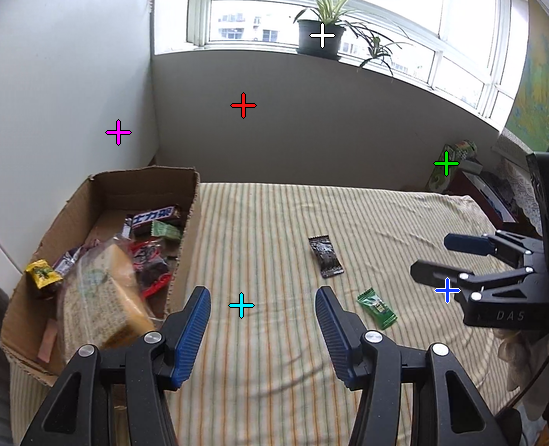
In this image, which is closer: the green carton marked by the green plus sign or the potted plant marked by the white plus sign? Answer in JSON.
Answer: {"result": "potted plant"}
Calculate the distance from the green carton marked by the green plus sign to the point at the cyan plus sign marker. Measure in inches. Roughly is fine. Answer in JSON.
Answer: {"result_in": 40}
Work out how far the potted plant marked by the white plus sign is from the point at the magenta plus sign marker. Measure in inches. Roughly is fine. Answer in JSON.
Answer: {"result_in": 24}
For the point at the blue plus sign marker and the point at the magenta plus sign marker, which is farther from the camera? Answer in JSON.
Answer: {"result": "point at the magenta plus sign marker"}
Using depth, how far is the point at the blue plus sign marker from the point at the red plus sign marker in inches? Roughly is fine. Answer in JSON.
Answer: {"result_in": 27}
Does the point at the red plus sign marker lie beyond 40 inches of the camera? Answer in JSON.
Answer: {"result": false}
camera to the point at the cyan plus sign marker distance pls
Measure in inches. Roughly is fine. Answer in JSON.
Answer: {"result_in": 9}
